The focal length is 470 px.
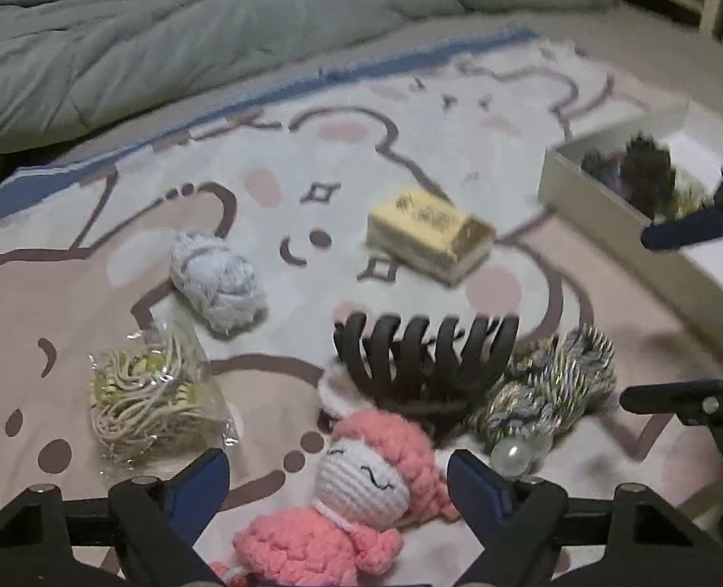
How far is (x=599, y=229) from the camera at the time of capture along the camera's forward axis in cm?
33.5

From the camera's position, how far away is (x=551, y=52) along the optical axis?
603 millimetres

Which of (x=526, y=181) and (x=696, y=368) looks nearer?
(x=696, y=368)

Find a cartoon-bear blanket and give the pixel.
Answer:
[27, 293]

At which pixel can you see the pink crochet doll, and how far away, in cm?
(341, 519), 17.9 cm

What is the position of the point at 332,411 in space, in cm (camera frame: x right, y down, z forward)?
(-1.4, 5.9, 22.9)

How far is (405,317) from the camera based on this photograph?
0.292 m

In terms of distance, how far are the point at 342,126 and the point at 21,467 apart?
402 mm

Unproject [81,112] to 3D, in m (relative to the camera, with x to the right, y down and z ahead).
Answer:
(-0.347, -0.241, 0.484)

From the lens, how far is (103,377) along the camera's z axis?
237mm

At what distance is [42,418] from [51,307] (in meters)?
0.100

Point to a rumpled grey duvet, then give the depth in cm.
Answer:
(190,11), 55.9 cm

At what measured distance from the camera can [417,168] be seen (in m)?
0.402

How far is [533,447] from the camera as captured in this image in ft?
0.681

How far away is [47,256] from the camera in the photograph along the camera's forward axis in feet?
1.122

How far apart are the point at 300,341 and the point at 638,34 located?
1061 mm

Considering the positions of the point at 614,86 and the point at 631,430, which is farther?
the point at 614,86

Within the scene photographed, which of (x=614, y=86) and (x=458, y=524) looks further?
(x=614, y=86)

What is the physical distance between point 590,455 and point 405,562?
0.117m

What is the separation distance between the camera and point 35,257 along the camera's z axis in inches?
13.30
